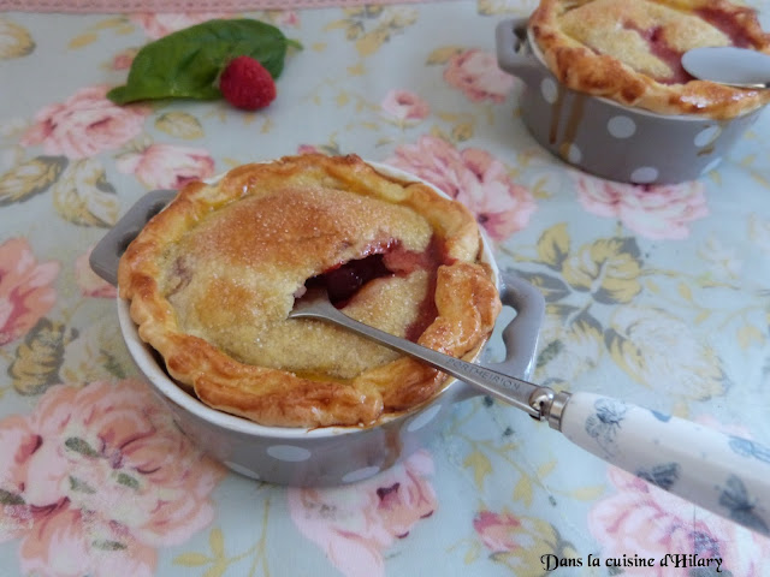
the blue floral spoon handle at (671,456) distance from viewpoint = 24.3 centimeters
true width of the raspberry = 1.8 centimeters
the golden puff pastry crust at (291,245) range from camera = 30.5 centimeters
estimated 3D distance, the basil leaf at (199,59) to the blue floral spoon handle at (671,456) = 24.8 centimeters
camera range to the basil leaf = 41.4 centimeters
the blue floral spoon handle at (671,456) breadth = 1.5 centimeters
